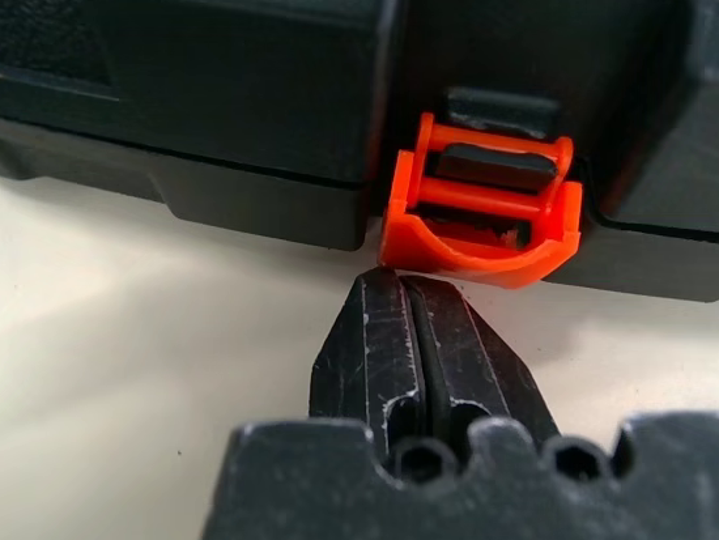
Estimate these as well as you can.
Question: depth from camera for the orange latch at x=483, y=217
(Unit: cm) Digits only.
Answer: 8.0

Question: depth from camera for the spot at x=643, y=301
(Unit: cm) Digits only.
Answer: 10.8

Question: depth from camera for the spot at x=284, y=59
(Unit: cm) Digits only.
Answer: 6.2

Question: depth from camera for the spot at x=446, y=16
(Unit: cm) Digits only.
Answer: 6.4

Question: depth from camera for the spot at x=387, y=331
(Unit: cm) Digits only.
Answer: 7.1

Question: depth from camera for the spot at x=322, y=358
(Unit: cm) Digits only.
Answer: 7.2

